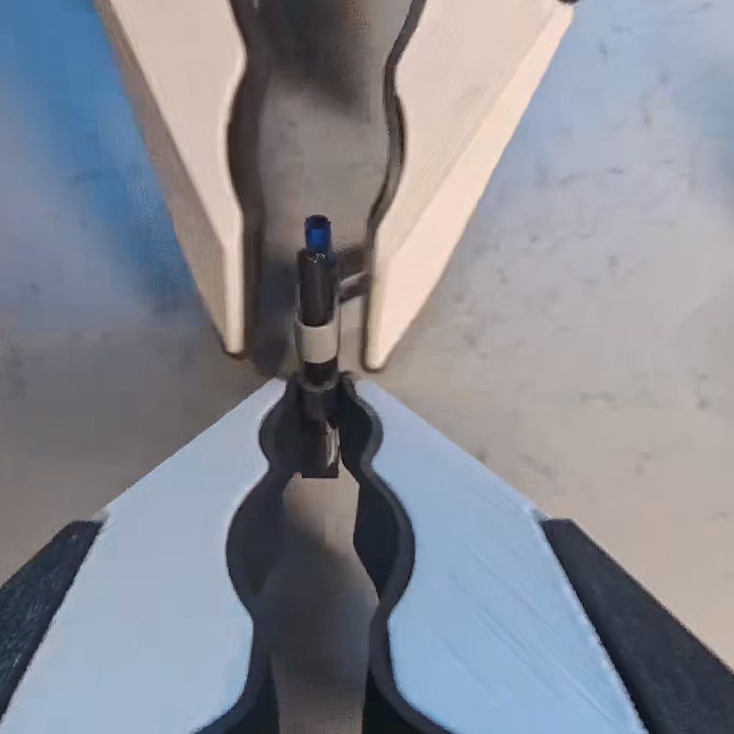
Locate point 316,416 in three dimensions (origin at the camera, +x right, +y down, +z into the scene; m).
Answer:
(-0.010, 0.011, 0.137)

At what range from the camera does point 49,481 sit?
14.7 centimetres

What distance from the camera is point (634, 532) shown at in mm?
154

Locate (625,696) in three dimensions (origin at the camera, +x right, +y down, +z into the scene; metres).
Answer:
(0.026, 0.034, 0.070)

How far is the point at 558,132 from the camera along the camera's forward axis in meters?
0.190

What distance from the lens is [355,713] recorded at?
135 mm

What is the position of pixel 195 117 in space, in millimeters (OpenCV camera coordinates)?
(-27, -38, 115)

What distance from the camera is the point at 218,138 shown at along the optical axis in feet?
0.380

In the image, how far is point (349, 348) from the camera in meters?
0.163

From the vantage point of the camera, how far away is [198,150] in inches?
4.57

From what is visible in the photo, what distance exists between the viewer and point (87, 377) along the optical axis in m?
0.156

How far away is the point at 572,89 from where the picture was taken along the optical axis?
0.639 ft
